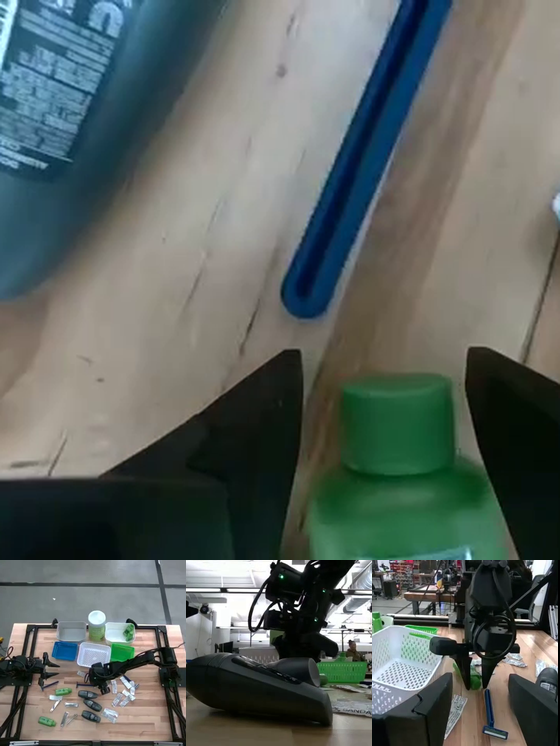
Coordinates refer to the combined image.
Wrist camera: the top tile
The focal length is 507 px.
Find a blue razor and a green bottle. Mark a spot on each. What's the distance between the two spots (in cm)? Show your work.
Blue razor: at (366, 148), depth ≈ 10.8 cm
Green bottle: at (391, 458), depth ≈ 10.0 cm
Gap in the image plane ≈ 6.3 cm
Depth gap = 10.8 - 10.0 = 0.8 cm
Total distance = sqrt(gap in the image plane^2 + depth gap^2) = sqrt(6.3^2 + 0.8^2) = 6.4 cm
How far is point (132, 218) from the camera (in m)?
0.107
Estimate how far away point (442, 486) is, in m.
0.098
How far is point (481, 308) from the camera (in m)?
0.117
